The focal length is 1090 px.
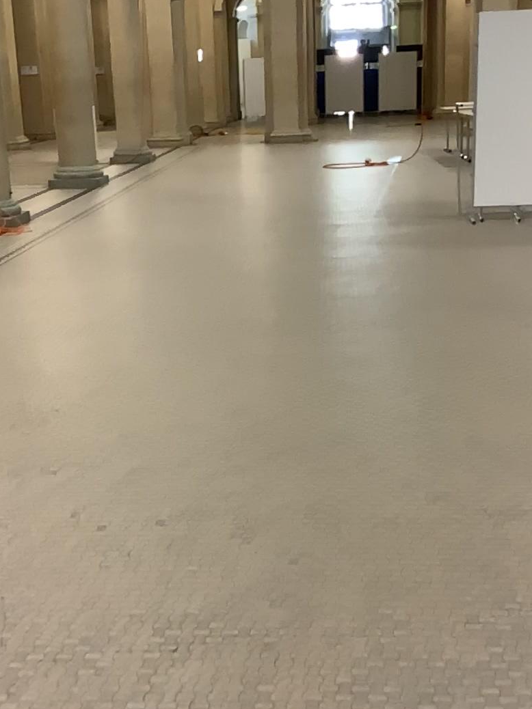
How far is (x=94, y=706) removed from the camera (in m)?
2.66

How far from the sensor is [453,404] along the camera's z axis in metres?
4.82

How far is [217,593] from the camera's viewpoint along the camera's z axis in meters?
3.22

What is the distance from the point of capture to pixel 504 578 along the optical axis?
3.24 meters

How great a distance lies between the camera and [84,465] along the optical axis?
14.0ft

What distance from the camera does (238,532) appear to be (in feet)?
11.9

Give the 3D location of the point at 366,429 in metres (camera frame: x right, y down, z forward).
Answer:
(0.42, 0.32, 4.56)

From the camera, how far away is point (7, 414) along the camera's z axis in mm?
4916

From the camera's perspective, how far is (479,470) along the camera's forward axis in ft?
13.4

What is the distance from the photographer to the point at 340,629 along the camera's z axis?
9.79ft

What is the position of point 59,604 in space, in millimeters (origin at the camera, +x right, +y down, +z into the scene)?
(-606, 732, 3184)
